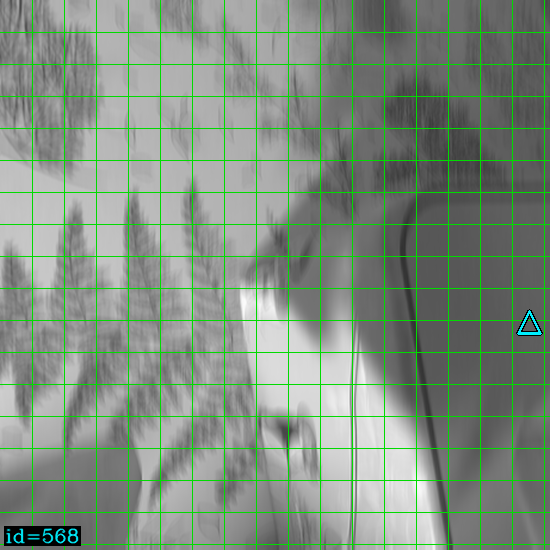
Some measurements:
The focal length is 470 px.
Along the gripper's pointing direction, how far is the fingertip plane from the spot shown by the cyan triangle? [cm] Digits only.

2.4

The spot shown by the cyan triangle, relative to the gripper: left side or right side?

right

